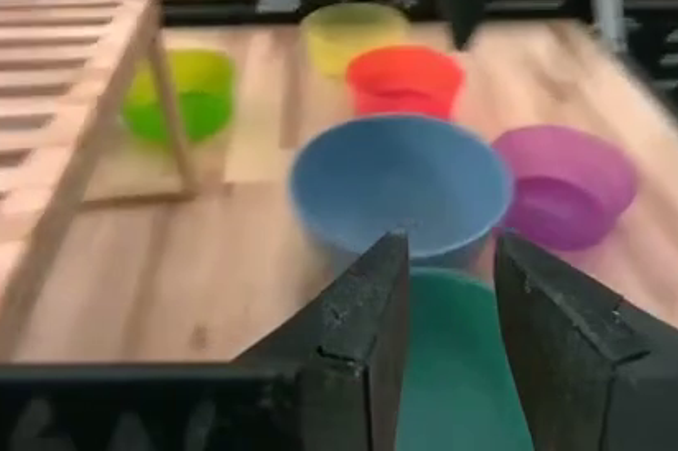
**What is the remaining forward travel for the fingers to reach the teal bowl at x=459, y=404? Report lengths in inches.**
5 in

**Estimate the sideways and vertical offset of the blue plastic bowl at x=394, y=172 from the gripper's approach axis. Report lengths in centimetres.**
left by 2 cm and down by 10 cm

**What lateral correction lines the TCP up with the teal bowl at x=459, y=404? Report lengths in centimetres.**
right by 2 cm

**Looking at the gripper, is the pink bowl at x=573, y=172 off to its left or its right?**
right

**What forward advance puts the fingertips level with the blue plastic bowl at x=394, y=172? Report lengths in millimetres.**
303 mm

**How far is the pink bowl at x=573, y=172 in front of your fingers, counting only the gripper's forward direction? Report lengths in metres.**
0.33 m

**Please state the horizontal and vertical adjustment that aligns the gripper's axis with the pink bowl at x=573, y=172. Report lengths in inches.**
right by 5 in and down by 4 in

